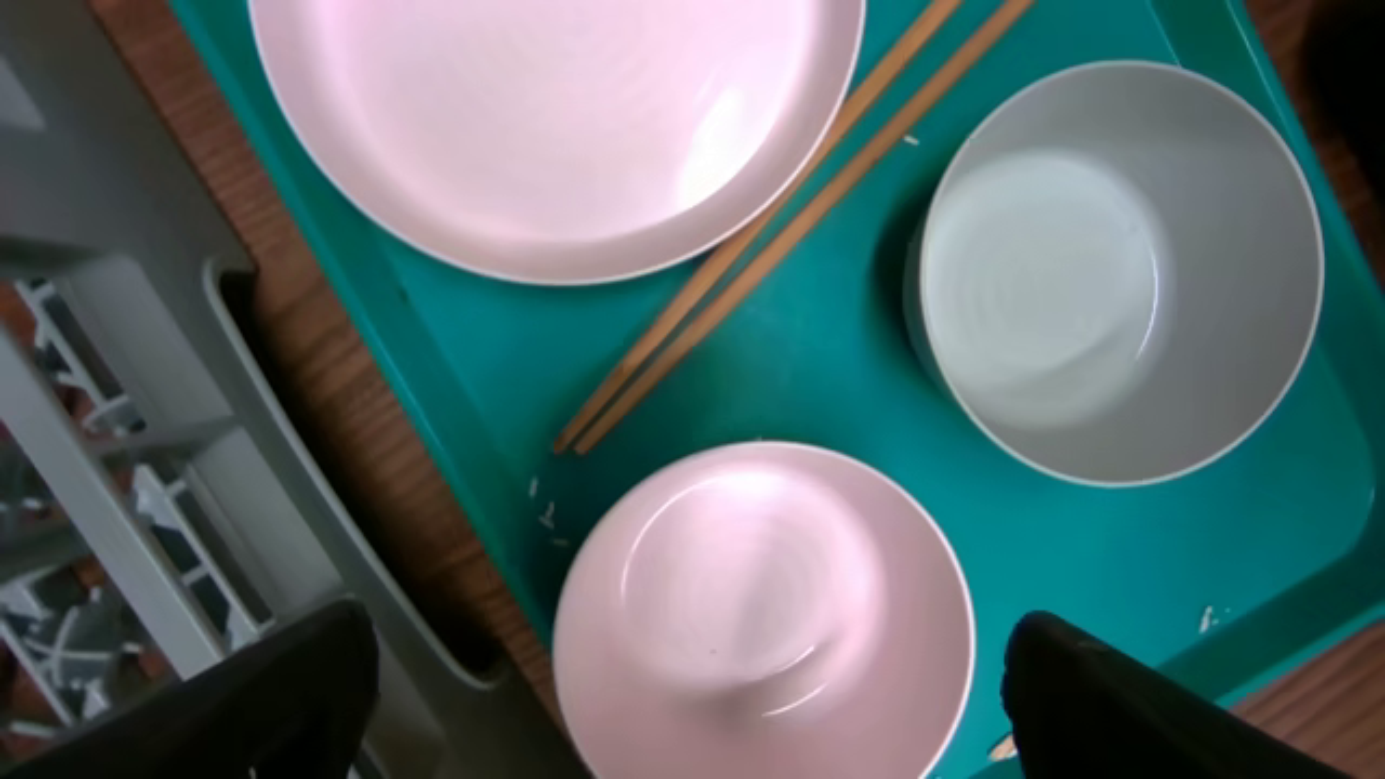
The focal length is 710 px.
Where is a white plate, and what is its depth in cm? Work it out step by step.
Pixel: (559, 139)
Endpoints: (301, 141), (819, 141)
Size in the image = 819 − 301 = 518 px
Actual size ≈ 15.6 cm
Depth = focal length × actual size / size in the image = 710 × 15.6 / 518 = 21.4 cm
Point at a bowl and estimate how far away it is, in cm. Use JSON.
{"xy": [1113, 284], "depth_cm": 24.3}
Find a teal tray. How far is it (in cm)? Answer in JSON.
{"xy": [1247, 542], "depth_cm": 25.4}
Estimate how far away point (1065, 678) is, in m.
0.081
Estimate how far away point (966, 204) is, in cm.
23.4
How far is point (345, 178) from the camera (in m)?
0.211
